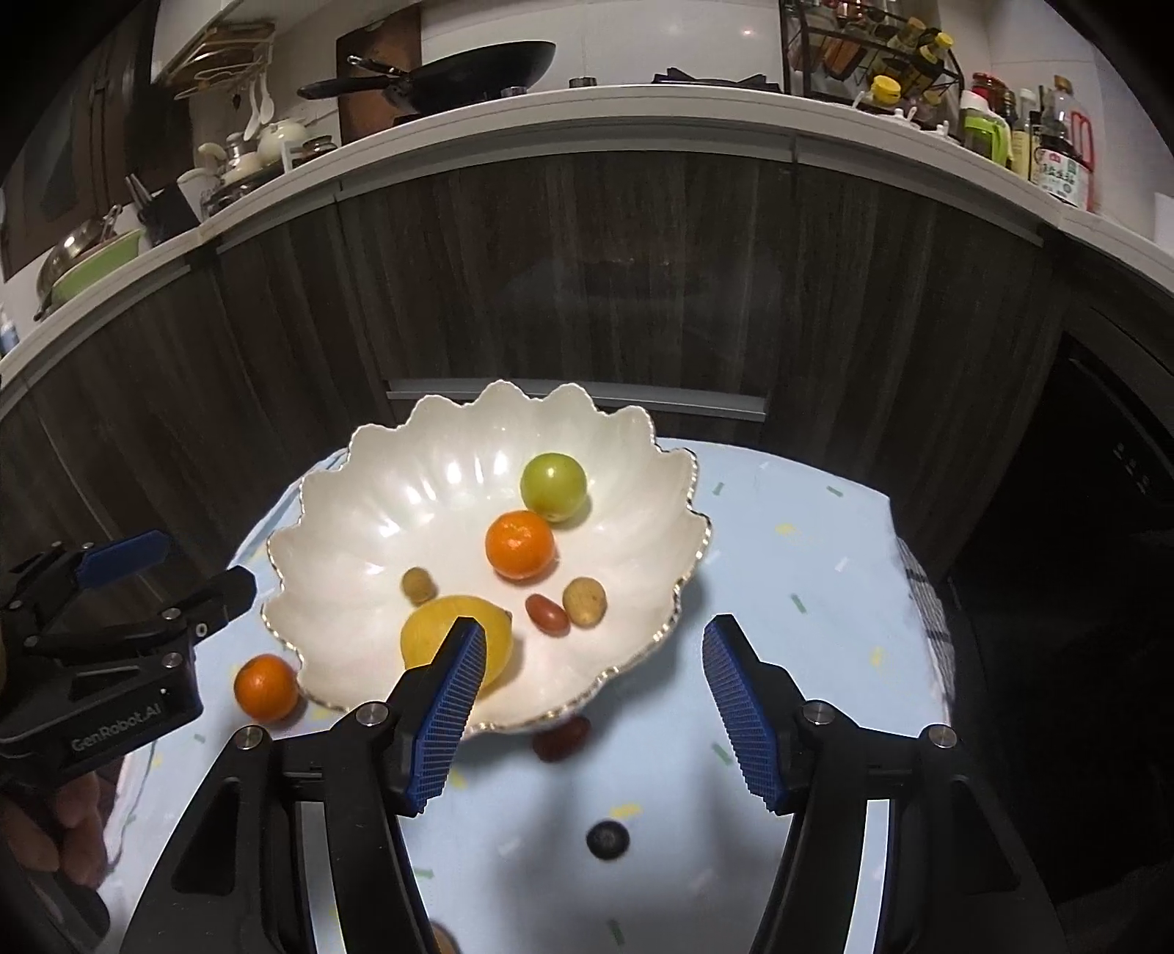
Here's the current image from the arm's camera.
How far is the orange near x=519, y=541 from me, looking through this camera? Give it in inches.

roughly 10.9 inches

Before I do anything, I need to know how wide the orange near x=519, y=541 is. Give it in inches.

roughly 1.7 inches

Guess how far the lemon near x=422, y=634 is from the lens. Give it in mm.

roughly 210 millimetres

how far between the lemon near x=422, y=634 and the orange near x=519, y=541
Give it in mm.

roughly 89 millimetres

